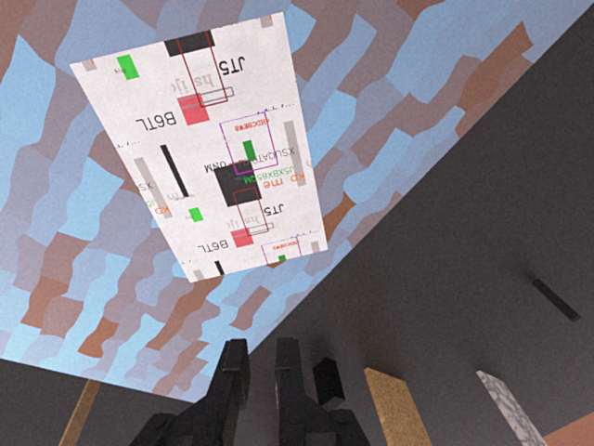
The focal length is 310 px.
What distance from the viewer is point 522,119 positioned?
1333mm

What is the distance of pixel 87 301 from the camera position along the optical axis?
0.459 m

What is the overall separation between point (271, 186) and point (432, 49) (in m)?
0.233

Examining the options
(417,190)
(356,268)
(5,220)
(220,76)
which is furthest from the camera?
(356,268)

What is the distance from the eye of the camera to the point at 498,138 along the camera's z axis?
136.9cm

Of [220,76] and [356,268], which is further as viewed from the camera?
[356,268]

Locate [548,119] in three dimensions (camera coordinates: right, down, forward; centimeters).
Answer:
(108.7, -44.6, 134.8)

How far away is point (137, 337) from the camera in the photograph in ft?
1.687

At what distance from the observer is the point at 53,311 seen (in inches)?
18.18

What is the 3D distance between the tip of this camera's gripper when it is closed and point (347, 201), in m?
0.310

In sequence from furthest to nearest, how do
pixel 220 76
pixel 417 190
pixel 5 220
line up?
pixel 417 190
pixel 5 220
pixel 220 76

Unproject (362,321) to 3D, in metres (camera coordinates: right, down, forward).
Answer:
(0.405, 0.612, 1.936)

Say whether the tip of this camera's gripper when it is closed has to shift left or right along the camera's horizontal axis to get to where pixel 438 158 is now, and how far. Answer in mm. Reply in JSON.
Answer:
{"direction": "right", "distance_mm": 197}

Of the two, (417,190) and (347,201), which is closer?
(347,201)

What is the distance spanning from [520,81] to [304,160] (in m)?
1.322

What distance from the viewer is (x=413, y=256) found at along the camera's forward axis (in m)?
1.690

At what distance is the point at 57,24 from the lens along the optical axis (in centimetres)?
28.2

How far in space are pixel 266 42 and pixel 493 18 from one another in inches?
9.27

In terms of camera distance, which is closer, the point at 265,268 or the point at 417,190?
the point at 265,268

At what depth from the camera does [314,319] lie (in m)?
1.865

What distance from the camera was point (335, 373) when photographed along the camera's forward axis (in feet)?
6.645

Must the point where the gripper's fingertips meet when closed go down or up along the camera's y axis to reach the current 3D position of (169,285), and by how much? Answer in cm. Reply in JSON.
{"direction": "down", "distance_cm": 3.4}

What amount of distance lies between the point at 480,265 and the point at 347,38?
6.012ft

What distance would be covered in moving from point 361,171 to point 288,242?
14.2cm

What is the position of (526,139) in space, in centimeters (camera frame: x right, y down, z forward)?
(102.0, -36.9, 138.8)

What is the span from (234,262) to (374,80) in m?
0.298

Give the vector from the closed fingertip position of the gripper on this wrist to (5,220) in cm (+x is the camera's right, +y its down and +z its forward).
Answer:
(-33.6, -6.1, 24.0)
